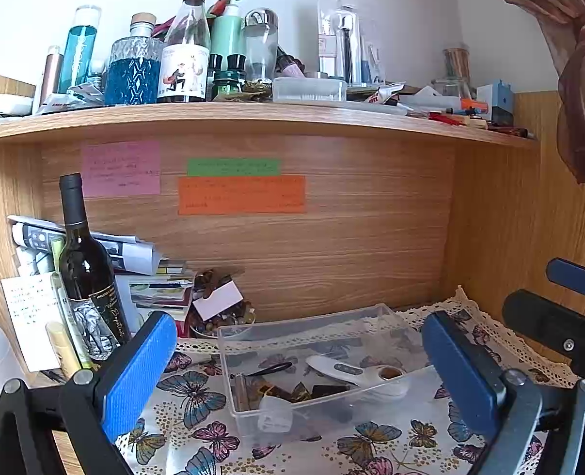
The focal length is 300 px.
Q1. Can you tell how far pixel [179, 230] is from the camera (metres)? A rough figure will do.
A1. Roughly 0.46 metres from the viewpoint.

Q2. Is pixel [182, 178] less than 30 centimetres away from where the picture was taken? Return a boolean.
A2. false

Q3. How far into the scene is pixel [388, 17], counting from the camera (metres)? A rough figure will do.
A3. I'd say 0.44 metres.

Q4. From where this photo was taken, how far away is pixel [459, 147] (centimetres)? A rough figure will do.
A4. Its depth is about 51 centimetres.

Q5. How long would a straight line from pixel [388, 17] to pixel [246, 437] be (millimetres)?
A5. It's about 703 millimetres.

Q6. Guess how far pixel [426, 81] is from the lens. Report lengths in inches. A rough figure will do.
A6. It's 19 inches away.

